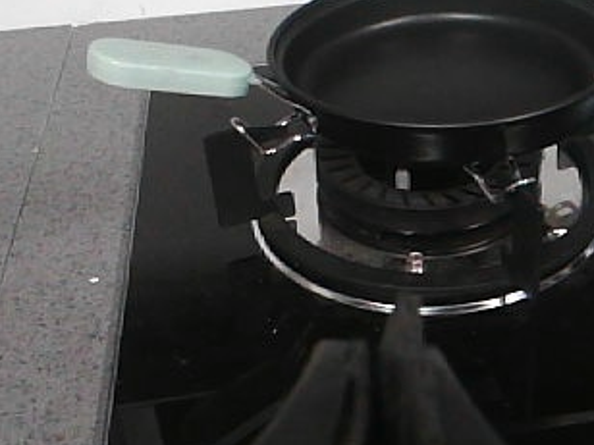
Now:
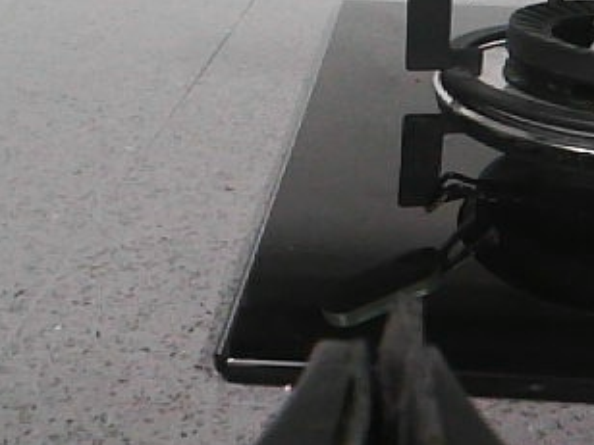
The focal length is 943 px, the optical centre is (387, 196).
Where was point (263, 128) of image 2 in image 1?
[86, 322]
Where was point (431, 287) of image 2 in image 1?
out of view
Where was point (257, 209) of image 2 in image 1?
out of view
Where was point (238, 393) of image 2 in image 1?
out of view
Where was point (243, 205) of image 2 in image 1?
out of view
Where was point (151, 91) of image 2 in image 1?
out of view
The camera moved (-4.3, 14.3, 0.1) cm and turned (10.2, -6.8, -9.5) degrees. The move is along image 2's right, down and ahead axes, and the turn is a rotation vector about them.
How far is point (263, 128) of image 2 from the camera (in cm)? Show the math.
In image 1: (86, 322)
Lens distortion: small
With the camera's turn undone = (86, 322) rotated by (-10.2, 6.8, 9.5) degrees = (166, 448)
Disparity in y = 448 − 128 = 320 px
Pixels from centre = 448 − 196 = 252 px
Depth = (focal length × move down − pixels from centre × move ahead) / disparity = (943 × 14.3 − 252 × 0.1) / 320 = (13484.9 − 25.2) / 320 = 13459.7 / 320 = 42.1 cm
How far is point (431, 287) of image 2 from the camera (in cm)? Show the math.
In image 1: out of view, so can't triangulate
Estimated depth ≈ 29.1 cm
